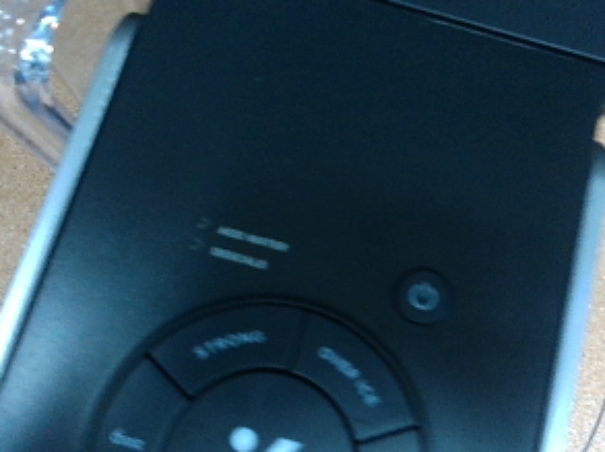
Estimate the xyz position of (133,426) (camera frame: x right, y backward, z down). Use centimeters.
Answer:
(-3.3, -12.4, 3.9)

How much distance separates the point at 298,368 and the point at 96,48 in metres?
0.130

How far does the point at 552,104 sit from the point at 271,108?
0.064m

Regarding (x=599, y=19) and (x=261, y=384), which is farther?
(x=599, y=19)

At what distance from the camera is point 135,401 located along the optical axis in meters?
0.125

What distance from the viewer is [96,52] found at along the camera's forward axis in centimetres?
20.4

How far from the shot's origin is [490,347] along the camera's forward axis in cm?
13.2

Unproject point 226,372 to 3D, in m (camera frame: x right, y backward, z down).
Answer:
(-0.015, -0.127, 0.029)

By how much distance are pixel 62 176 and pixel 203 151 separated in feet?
0.097

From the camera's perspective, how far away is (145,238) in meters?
0.133

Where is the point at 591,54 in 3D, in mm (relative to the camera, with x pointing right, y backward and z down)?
(67, -147, -40)

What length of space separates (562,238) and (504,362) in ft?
0.100

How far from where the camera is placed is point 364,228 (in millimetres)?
135

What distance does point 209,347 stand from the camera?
128 millimetres

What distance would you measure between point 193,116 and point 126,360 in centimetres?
5.3

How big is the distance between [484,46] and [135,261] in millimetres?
92

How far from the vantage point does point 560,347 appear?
5.23 inches

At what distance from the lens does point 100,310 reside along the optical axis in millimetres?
129

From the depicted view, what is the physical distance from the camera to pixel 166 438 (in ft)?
0.407

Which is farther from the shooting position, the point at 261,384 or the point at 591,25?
the point at 591,25

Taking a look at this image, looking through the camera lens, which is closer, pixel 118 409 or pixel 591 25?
pixel 118 409
